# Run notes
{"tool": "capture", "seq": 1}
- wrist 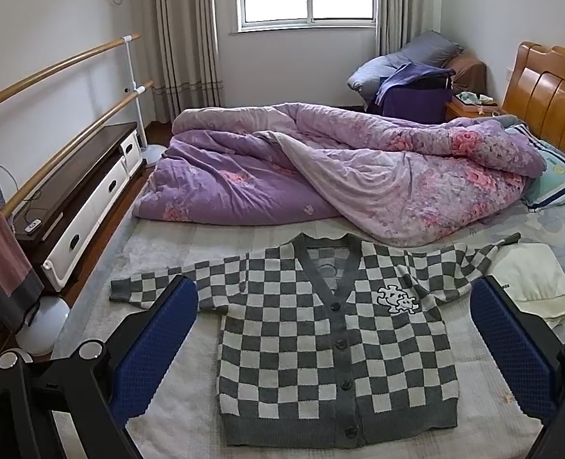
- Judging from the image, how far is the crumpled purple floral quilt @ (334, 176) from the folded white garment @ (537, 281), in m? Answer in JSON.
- {"estimate_m": 0.79}
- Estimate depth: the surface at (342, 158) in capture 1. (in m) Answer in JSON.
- {"estimate_m": 1.30}
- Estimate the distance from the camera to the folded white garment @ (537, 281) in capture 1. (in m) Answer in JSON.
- {"estimate_m": 0.77}
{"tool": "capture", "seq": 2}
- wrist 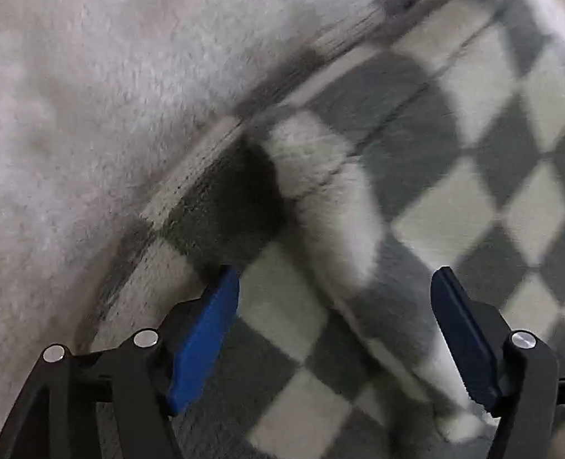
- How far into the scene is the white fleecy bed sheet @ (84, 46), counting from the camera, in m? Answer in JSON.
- {"estimate_m": 0.13}
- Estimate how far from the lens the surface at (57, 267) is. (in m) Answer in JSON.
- {"estimate_m": 0.13}
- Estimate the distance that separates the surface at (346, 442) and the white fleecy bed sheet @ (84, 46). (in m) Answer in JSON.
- {"estimate_m": 0.24}
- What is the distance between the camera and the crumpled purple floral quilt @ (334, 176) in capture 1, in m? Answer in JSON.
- {"estimate_m": 1.22}
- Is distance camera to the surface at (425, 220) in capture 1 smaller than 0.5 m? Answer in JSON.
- {"estimate": false}
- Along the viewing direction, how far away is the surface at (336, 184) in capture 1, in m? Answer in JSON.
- {"estimate_m": 1.21}
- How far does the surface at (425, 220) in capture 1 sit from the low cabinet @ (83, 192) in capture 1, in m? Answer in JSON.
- {"estimate_m": 1.96}
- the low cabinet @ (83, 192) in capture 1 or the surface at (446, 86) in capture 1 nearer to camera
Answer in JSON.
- {"estimate": "low cabinet @ (83, 192) in capture 1"}
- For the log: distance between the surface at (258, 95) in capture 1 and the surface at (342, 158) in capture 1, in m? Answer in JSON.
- {"estimate_m": 2.42}
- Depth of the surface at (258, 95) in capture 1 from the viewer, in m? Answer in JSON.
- {"estimate_m": 3.39}
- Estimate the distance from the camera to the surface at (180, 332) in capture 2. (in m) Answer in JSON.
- {"estimate_m": 0.09}
